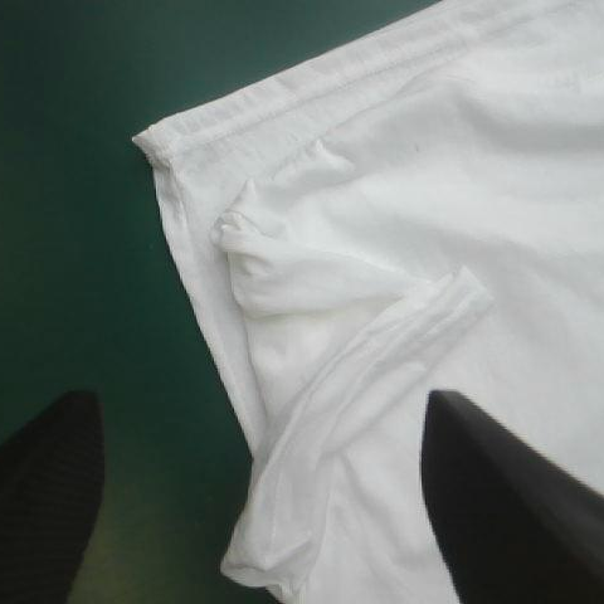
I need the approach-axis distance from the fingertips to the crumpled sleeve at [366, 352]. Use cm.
16.0 centimetres.

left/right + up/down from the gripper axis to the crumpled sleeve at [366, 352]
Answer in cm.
Right 5.0 centimetres; down 6.9 centimetres.

